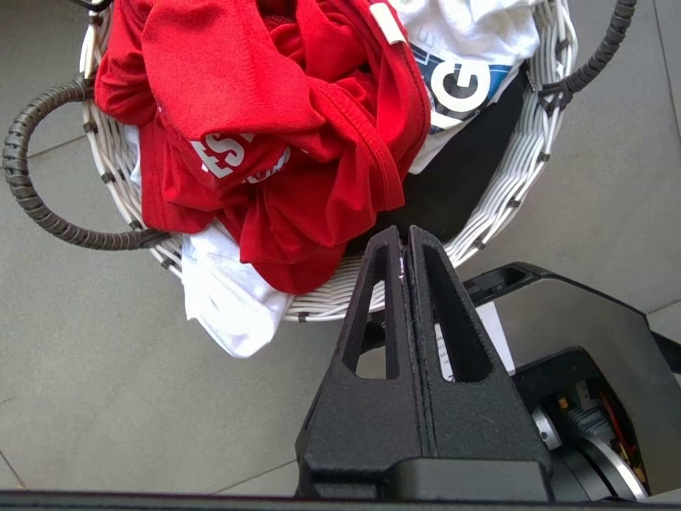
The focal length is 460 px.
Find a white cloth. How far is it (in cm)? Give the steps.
Pixel: (236, 306)
Edges: (182, 249), (271, 338)
Span in the image = √((271 − 182)² + (338 − 249)²) = 126 px
True span ≈ 9.9 cm
Depth = focal length × true span ÷ span in the image = 460 × 9.9 ÷ 126 = 36.1 cm
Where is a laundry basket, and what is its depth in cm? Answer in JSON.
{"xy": [318, 306], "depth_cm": 39.4}
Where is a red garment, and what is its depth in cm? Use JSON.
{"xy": [284, 123], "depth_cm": 23.2}
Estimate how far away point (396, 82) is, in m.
0.278
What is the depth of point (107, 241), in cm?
32.9
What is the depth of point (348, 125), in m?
0.258
